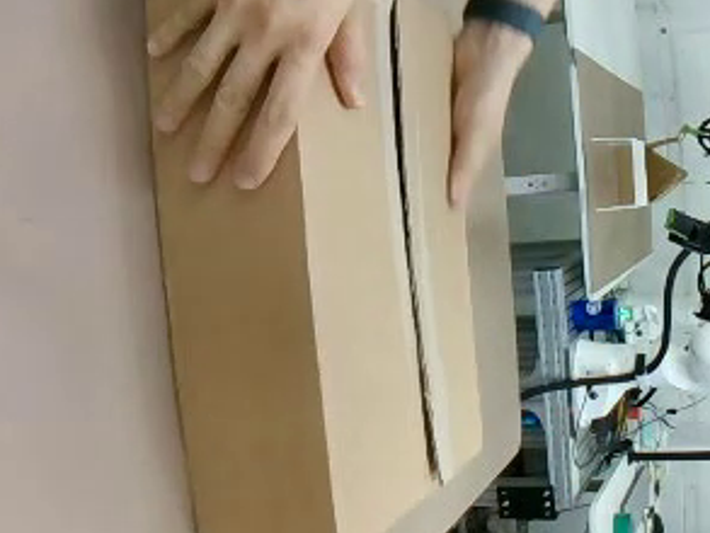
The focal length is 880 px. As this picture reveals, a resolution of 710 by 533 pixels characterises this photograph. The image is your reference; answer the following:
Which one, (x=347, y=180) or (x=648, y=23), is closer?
(x=347, y=180)

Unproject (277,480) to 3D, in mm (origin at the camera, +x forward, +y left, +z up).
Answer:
(499, 46, -123)

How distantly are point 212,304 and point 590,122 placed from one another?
175.5cm

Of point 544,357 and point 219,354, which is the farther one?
point 544,357

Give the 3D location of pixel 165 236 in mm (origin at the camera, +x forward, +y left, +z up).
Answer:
(509, 111, 18)

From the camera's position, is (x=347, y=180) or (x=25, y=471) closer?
(x=25, y=471)

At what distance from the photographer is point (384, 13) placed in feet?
1.851

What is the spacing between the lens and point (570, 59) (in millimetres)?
1983

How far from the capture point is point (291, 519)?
0.500 meters

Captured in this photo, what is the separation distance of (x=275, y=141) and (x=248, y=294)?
0.295ft

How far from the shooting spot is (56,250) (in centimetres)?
43.8

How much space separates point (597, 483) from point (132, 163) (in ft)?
6.505

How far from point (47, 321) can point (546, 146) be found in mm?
2203

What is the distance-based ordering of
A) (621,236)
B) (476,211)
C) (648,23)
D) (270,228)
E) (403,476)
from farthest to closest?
(648,23), (621,236), (476,211), (403,476), (270,228)

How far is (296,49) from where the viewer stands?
444mm

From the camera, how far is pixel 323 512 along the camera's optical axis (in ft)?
1.608

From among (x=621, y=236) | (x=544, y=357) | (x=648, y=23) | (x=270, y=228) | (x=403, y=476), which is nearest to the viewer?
(x=270, y=228)

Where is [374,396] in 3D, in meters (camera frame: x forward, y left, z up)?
(0.534, -0.011, -0.079)

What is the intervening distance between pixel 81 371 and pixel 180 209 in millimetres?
112

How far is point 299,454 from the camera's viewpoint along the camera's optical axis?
1.611 ft

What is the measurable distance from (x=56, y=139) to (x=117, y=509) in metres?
0.202

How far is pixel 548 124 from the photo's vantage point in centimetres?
246.4

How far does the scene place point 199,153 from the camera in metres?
0.476
